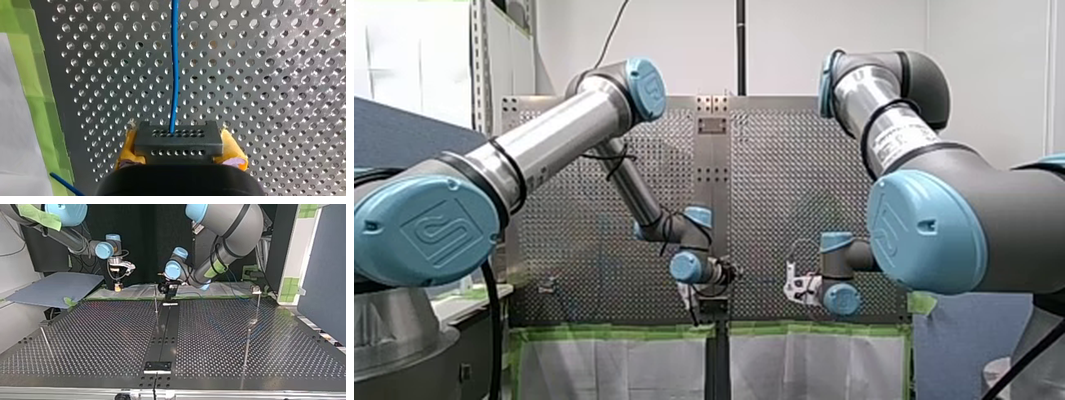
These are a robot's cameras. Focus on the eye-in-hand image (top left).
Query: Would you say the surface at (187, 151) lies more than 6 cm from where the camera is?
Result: yes
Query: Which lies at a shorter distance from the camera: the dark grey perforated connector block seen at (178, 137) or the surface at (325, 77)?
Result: the dark grey perforated connector block seen at (178, 137)
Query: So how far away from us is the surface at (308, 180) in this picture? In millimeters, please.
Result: roughly 336 mm
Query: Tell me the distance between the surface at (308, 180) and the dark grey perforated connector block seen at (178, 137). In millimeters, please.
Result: roughly 295 mm
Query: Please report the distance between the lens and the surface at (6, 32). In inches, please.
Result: roughly 11.1 in
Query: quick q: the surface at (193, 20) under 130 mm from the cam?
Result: no
